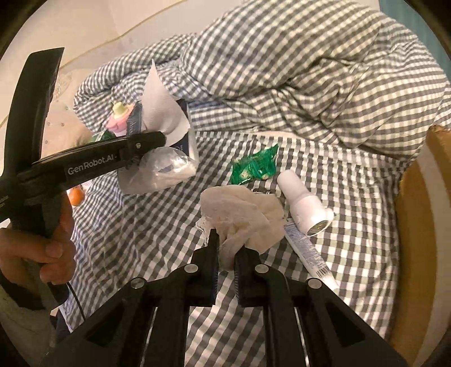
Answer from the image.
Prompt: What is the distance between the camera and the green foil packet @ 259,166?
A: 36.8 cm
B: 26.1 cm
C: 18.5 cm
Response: B

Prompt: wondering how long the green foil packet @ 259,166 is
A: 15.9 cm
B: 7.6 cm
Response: B

